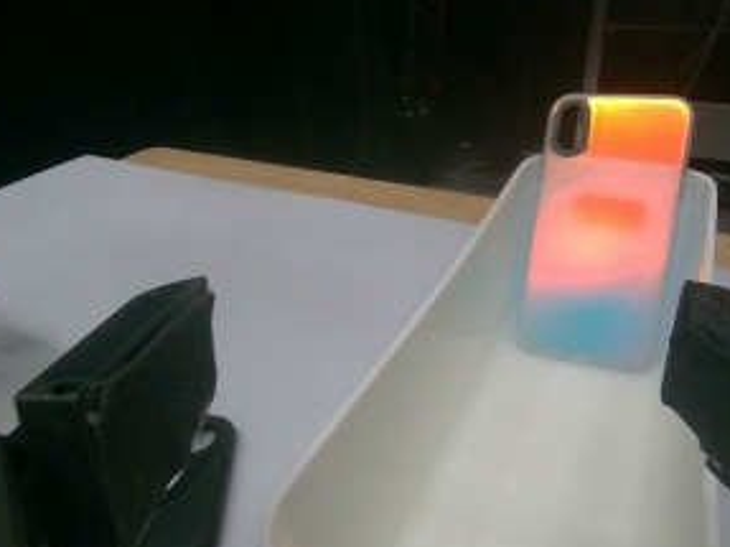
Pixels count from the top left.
larger camera distance the spot at (515, 451) or the white tray @ (380, 482) - The spot at (515, 451).
lens-to-spot at (509, 276) distance - 31.0 cm.
farther object (the spot at (507, 375) | the spot at (448, 408)) - The spot at (507, 375).
viewer distance to the spot at (250, 120) - 167.2 cm.
